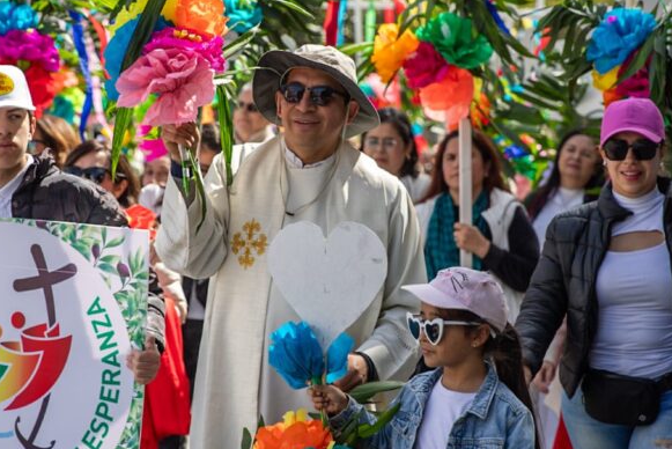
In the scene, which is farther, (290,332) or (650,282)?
(650,282)

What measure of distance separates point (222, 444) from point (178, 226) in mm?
675

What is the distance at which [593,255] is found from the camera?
492 cm

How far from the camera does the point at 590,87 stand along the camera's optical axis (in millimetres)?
7969

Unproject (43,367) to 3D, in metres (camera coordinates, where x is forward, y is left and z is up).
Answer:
(4.63, 0.95, -0.46)

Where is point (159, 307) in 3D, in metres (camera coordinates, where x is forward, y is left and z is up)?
(4.74, 0.58, -0.27)

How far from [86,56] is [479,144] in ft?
6.97

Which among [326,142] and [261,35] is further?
[261,35]

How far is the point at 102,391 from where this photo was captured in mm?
4571

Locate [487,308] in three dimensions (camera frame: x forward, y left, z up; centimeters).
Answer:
(406, -43, -24)

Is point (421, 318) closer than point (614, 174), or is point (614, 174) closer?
point (421, 318)

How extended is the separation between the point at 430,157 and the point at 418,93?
438 centimetres

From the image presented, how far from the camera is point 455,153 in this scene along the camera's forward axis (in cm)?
720

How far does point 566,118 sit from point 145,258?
3.65 m

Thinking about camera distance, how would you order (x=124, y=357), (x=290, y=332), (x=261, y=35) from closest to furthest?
(x=290, y=332)
(x=124, y=357)
(x=261, y=35)

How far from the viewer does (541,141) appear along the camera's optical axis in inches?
317

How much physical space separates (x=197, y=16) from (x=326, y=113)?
0.55 metres

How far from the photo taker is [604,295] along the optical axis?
491cm

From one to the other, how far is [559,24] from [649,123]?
1.68 metres

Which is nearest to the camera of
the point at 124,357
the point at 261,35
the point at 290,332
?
the point at 290,332

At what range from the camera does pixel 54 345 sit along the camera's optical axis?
15.2 feet

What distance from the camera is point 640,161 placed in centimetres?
491

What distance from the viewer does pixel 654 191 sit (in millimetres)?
5005
